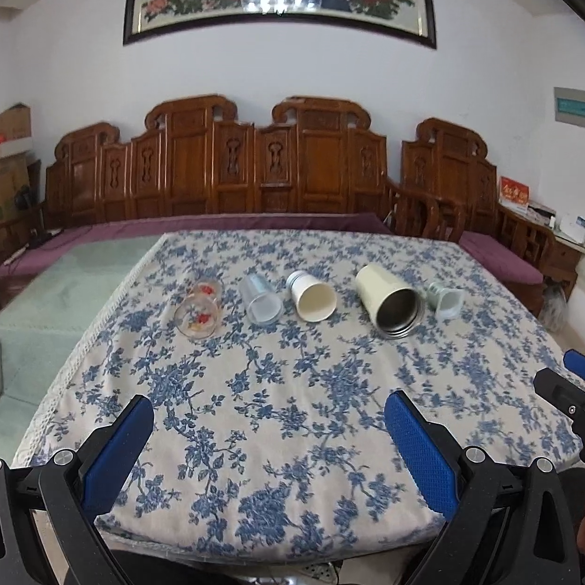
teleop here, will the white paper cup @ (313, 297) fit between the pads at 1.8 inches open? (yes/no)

No

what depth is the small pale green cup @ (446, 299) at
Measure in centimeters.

Approximately 47.2 centimeters

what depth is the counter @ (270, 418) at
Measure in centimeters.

Approximately 32.6 centimeters

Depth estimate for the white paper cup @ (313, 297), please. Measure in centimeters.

Approximately 46.7 centimeters

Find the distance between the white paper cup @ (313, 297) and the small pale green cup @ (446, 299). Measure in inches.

Approximately 10.4 inches

